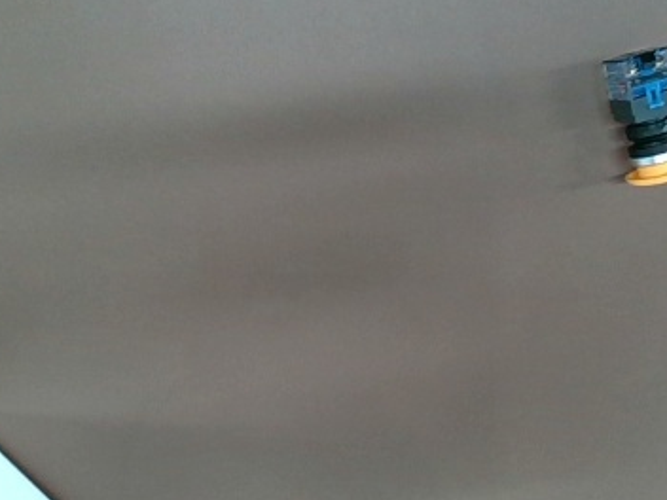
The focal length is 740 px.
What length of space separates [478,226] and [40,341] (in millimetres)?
313

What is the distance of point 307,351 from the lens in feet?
1.71

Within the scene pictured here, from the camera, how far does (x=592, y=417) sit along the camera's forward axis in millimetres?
543

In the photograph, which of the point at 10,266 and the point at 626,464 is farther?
the point at 626,464

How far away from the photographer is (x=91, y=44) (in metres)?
0.45

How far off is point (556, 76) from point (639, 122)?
5.8 centimetres

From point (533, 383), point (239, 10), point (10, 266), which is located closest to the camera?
point (239, 10)

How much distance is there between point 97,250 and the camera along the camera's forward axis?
0.49 m

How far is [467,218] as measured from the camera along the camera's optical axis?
491mm

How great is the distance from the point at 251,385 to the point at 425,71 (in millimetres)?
249

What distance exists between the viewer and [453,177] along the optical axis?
1.578ft

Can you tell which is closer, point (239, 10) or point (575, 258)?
point (239, 10)

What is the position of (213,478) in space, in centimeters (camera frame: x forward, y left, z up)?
(55.2, 9.1, -17.3)

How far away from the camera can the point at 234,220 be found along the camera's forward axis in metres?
0.49

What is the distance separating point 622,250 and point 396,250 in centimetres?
15.5

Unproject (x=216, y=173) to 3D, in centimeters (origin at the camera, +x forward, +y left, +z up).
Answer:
(47.7, 7.5, 4.9)

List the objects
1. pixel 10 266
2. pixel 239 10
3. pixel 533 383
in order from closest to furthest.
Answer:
pixel 239 10 < pixel 10 266 < pixel 533 383

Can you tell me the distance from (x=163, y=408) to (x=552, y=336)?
285mm

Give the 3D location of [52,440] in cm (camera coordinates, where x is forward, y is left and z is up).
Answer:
(53.8, 20.8, -14.1)

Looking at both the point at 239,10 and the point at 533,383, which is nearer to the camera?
the point at 239,10

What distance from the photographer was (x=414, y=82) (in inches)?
18.14

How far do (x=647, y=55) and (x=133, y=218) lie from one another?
33.5 cm

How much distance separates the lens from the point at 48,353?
0.52 meters
